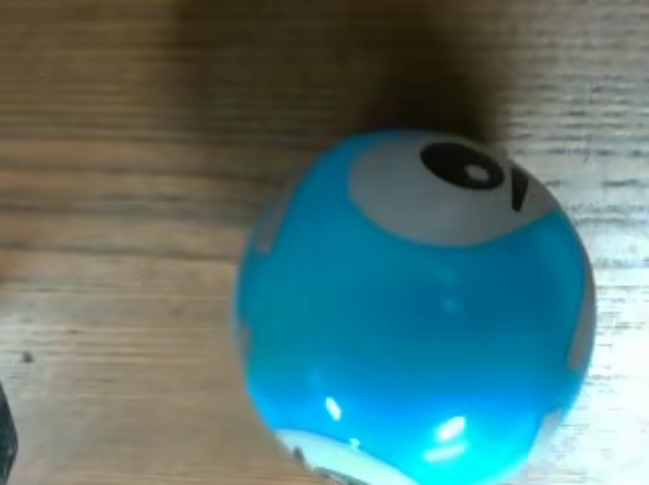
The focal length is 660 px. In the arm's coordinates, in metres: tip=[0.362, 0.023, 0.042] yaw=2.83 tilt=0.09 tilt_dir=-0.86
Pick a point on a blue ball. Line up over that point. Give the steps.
Blue ball: at (418, 284)
Going straight down, the gripper lands at: (327, 414)
Offset right in the image ~ 0.012 m
Offset up in the image ~ 0.022 m
Image right, in the arm's axes = (cos(yaw), sin(yaw)) = (cos(2.83), sin(2.83)) = (-0.952, 0.307)
Image up, in the arm's axes = (-sin(yaw), cos(yaw)) = (-0.307, -0.952)
Move = offset right * image right + offset up * image up = 0.012 * (-0.952, 0.307) + 0.022 * (-0.307, -0.952) = (-0.018, -0.017) m
New position = tip + move = (0.362, 0.023) + (-0.018, -0.017) = (0.344, 0.006) m
Length of the move = sqrt((-0.018)**2 + (-0.017)**2) = 0.025 m
Lined up before the move (within 0.02 m)? 0.025 >= 0.02, so no
